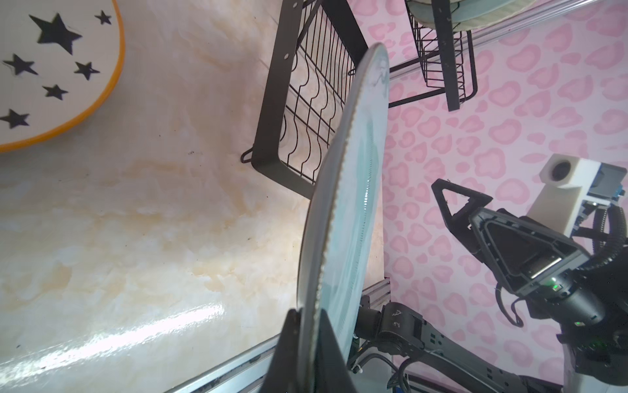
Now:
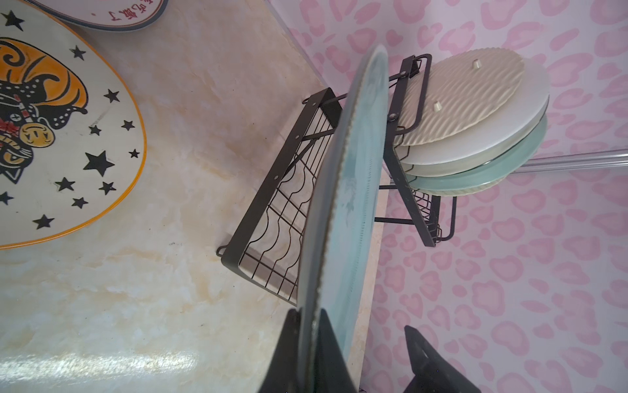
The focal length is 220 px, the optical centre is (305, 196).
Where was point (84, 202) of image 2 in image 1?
[63, 92]
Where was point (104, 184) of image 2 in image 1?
[79, 65]
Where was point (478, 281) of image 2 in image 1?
[479, 153]
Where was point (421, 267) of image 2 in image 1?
[422, 158]
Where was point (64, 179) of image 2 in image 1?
[15, 57]
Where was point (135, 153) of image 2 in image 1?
[106, 18]
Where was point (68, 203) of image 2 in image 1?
[39, 93]
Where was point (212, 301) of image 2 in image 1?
[252, 213]
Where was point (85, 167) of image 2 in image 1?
[40, 40]
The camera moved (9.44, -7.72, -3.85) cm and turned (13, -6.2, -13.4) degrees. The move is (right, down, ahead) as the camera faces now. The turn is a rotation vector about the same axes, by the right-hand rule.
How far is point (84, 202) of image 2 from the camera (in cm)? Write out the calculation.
In image 1: (63, 92)
Lens distortion: small, but non-square pixels can throw off triangulation
Estimated depth ≈ 24.1 cm
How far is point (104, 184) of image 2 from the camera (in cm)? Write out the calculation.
In image 1: (79, 65)
Lens distortion: small, but non-square pixels can throw off triangulation
Estimated depth ≈ 25.5 cm
